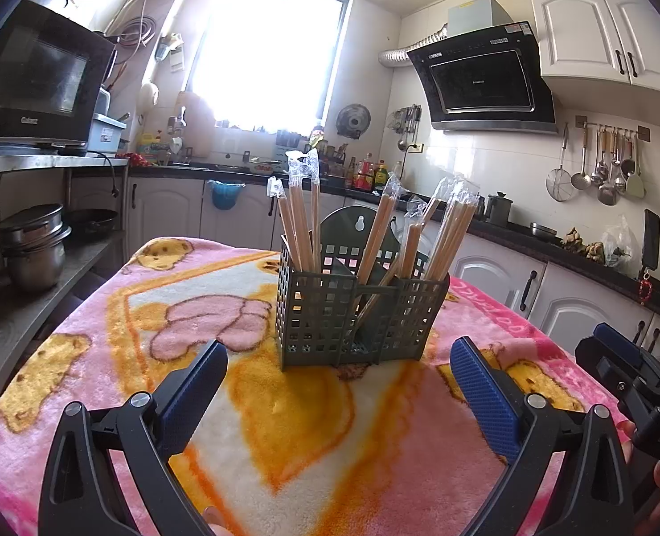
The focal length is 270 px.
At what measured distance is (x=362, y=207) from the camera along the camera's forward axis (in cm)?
30.7

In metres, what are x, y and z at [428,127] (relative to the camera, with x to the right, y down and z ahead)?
(0.710, -1.016, 1.710)

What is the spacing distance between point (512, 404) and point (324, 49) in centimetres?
258.3

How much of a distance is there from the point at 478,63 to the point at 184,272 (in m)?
1.610

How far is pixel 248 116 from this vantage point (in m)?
1.758

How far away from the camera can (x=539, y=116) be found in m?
0.887

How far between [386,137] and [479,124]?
0.971 meters

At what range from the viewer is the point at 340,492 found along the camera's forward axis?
13.8 centimetres

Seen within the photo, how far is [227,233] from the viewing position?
1388mm

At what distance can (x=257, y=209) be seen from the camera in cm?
141.6

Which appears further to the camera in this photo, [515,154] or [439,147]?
[439,147]

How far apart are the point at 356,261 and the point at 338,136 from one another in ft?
6.484

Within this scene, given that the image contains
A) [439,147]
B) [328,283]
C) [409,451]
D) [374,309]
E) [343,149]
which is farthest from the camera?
[343,149]

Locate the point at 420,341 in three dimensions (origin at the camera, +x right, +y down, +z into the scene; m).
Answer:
(0.107, 0.087, 0.307)

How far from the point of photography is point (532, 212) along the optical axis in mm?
1080

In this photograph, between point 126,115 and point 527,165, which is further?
point 527,165

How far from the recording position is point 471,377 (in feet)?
0.290

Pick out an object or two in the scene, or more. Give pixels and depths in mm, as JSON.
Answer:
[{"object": "pink blanket", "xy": [112, 342], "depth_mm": 221}]
